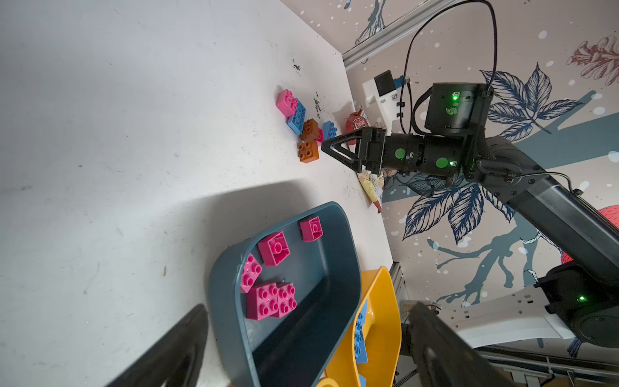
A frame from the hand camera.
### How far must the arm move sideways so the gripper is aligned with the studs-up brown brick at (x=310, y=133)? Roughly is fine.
0.01 m to the right

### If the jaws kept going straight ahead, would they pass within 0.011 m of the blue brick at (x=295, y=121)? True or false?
false

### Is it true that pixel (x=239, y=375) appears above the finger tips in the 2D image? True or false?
false

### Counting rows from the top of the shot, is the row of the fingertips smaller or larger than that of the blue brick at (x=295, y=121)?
larger

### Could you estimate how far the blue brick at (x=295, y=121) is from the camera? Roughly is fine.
0.40 m

